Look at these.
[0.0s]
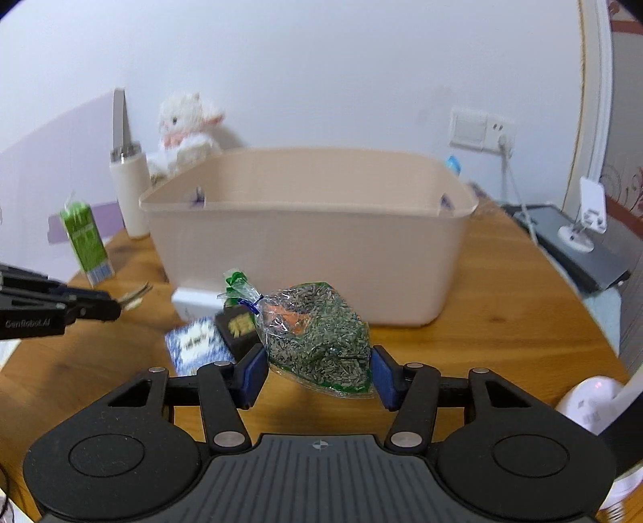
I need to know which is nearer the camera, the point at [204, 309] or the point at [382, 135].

point at [204, 309]

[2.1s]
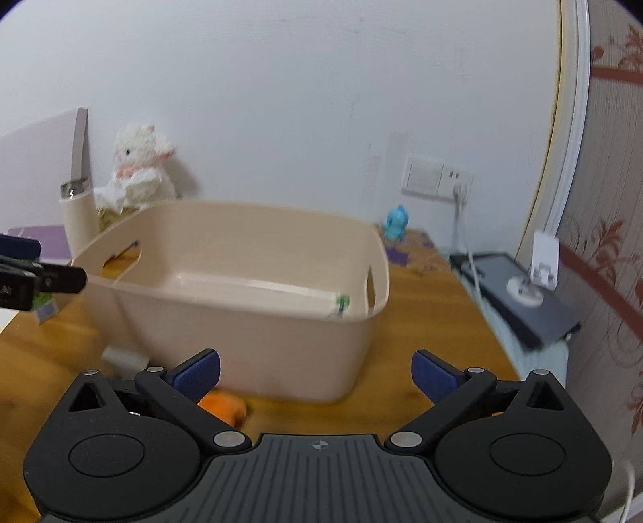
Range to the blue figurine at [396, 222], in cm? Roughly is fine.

61

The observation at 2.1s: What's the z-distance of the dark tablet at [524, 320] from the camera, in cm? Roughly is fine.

49

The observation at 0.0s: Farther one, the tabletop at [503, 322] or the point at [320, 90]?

point at [320, 90]

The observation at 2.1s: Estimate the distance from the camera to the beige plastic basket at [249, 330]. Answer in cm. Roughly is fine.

21

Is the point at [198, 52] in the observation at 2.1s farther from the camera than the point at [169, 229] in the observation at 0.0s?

Yes

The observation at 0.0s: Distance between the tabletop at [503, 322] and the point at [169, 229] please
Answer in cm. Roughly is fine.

33

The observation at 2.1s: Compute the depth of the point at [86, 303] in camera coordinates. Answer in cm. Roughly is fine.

22

